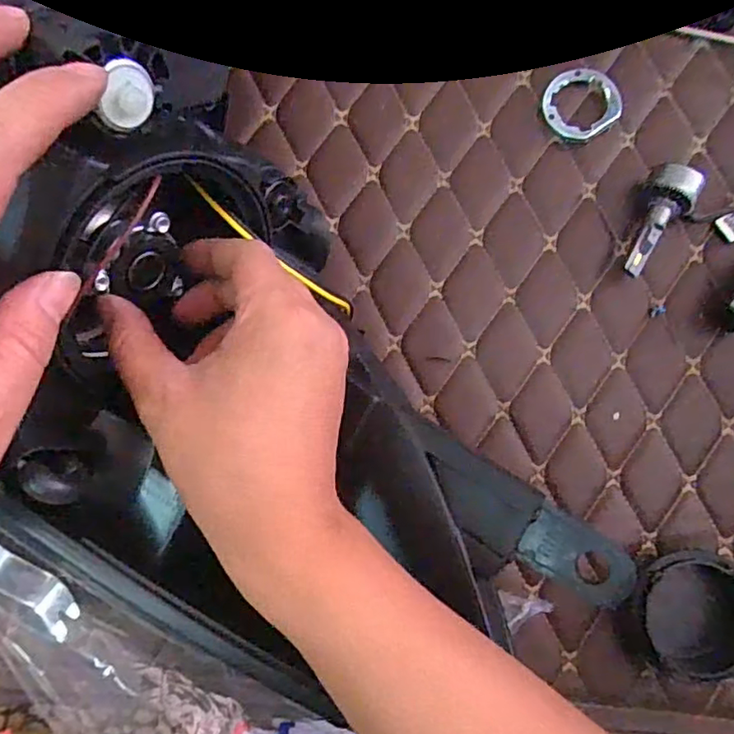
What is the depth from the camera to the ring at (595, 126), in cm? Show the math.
Edge pixels: (539, 105), (623, 105)
Actual size parallel to the image plane ≈ 5.7 cm
Size in the image = 623 − 539 = 84 px
Focal length ≈ 580 px
Distance = focal length × actual size / size in the image = 580 × 5.7 / 84 = 39.4 cm
